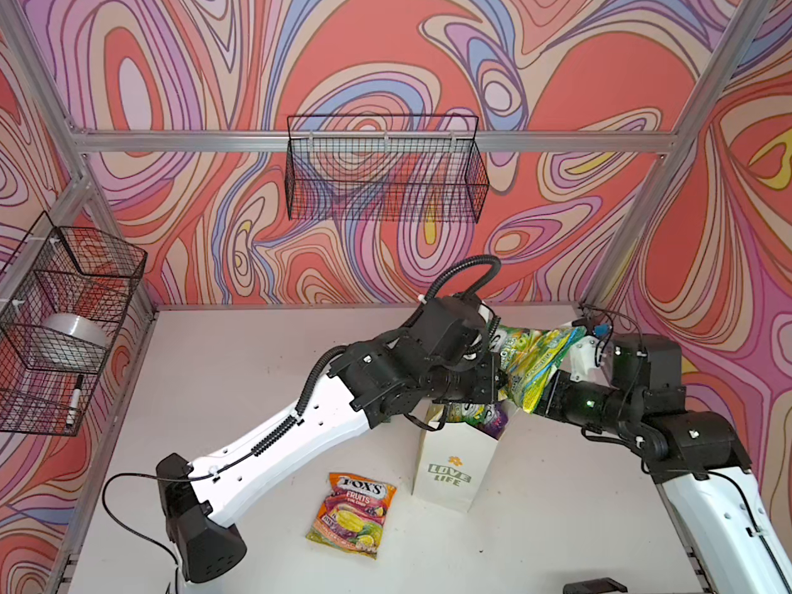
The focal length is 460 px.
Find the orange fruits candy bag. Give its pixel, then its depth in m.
(352, 511), 0.847 m
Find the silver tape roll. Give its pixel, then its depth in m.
(79, 325), 0.751 m
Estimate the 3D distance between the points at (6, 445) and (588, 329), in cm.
91.6
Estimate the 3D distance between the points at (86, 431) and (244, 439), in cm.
70.0
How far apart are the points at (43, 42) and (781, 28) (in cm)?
121.2
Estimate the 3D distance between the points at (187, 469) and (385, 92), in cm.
79.0
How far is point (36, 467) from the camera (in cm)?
83.0
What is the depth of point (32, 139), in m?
0.828
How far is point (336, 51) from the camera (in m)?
0.837
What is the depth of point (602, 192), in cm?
104.7
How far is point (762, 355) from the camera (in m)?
0.749
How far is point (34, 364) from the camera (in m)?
0.773
